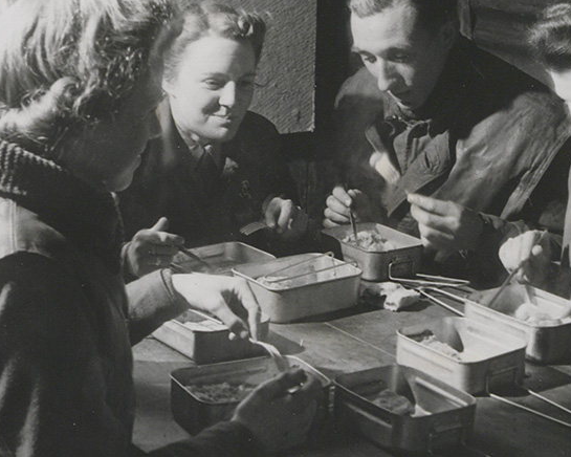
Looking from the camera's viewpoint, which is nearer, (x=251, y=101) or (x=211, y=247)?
(x=211, y=247)

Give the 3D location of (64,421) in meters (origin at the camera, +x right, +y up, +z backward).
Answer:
(-0.31, -0.27, -1.16)

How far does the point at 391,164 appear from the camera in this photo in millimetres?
3458

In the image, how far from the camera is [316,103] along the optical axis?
10.9ft

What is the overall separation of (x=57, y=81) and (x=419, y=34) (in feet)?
6.82

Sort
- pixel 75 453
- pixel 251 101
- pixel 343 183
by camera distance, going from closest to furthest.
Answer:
pixel 75 453
pixel 251 101
pixel 343 183

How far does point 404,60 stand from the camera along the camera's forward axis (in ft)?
10.3

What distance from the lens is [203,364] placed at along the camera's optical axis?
184 centimetres

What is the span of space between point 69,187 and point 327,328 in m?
1.07

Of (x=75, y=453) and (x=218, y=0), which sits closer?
(x=75, y=453)

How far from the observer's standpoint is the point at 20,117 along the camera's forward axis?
1247 millimetres

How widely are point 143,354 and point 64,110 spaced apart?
2.96 feet

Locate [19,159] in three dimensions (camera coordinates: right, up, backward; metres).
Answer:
(-0.39, 0.10, -1.22)

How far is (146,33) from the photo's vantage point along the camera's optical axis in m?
1.29

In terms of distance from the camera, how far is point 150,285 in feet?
6.09

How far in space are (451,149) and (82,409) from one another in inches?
93.5

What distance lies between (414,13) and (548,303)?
1.36 m

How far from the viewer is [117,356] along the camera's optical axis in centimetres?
133

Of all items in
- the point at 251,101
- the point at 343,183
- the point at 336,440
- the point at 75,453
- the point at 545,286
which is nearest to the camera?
the point at 75,453

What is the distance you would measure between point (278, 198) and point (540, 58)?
1.09 meters

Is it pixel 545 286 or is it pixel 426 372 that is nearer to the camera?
pixel 426 372

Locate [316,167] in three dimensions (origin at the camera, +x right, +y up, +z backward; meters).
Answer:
(0.14, 0.27, -3.57)

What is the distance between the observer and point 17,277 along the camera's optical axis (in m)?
1.17
